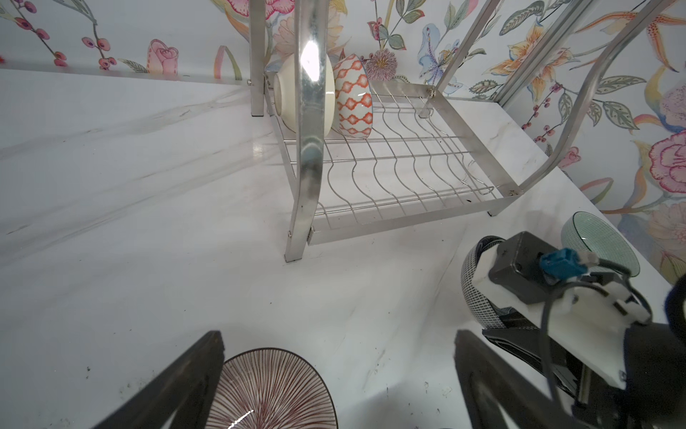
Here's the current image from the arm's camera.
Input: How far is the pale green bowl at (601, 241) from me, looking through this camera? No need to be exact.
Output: 43cm.
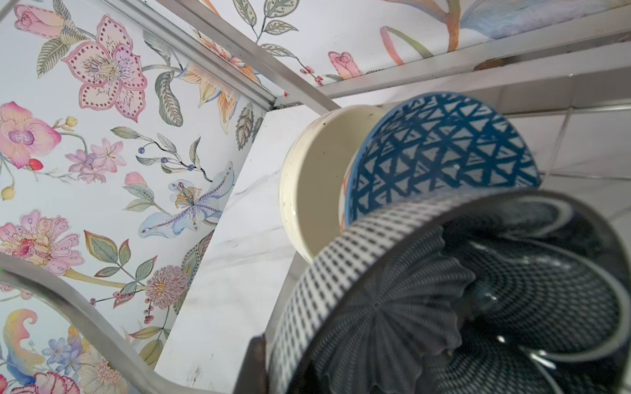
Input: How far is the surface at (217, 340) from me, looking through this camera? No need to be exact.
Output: 45cm.
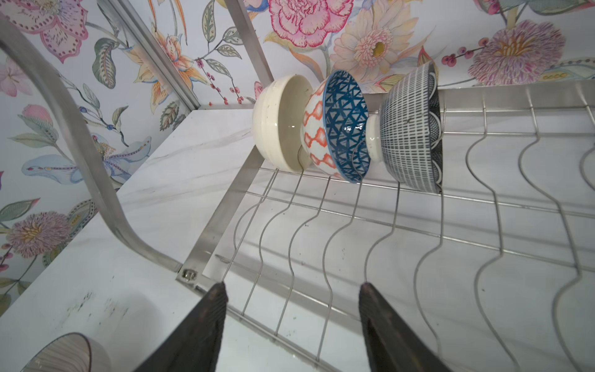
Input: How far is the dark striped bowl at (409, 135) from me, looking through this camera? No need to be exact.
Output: 16cm.
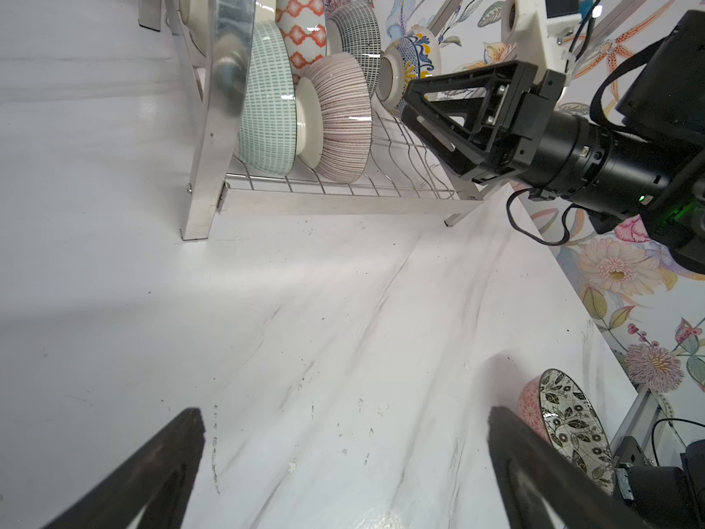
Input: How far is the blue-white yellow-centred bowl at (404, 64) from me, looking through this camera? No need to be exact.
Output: 40cm.
